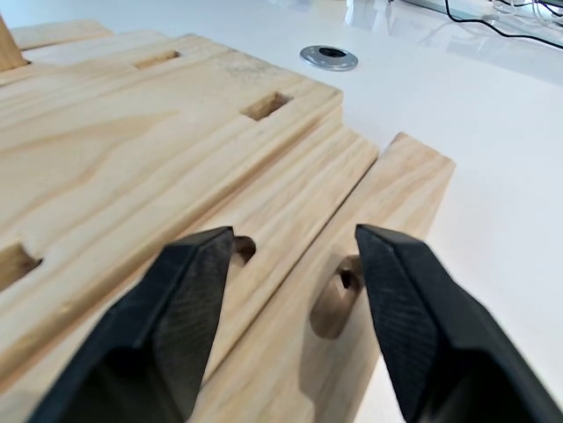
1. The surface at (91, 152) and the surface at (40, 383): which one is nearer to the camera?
The surface at (40, 383).
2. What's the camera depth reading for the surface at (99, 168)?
Approx. 10.8 centimetres.
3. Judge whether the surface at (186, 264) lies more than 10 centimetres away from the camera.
No.
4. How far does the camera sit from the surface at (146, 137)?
Approx. 12.3 centimetres.
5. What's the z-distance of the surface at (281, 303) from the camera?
Approx. 9.0 centimetres.
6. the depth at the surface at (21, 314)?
Approx. 7.3 centimetres.
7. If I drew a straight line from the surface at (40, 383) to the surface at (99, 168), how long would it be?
Approx. 7.6 centimetres.
